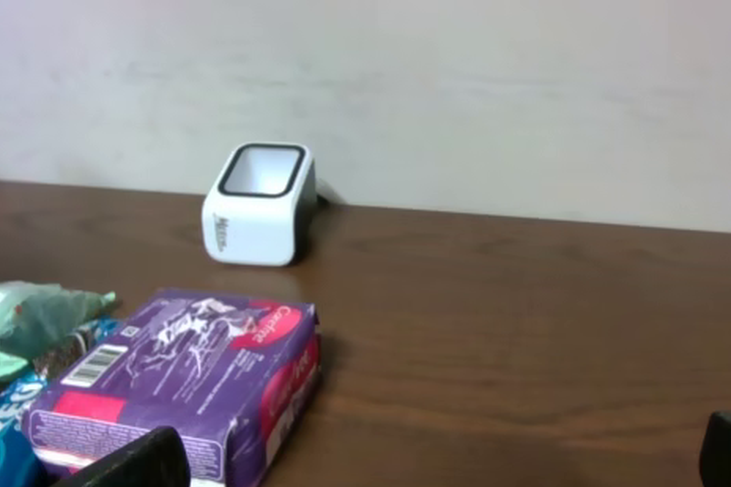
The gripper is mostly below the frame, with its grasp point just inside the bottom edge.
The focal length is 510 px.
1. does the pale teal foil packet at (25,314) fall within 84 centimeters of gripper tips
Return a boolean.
true
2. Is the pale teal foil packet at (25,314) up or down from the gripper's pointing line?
down
